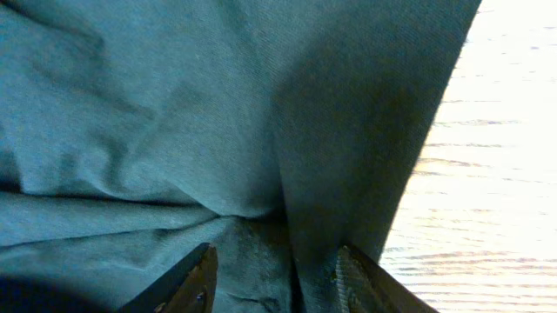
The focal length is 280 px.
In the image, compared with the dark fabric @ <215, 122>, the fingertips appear lower.
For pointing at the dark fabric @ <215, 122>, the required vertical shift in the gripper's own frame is up.
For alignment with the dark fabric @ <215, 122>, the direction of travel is left.
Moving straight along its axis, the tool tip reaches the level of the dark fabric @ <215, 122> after 5.0 cm.
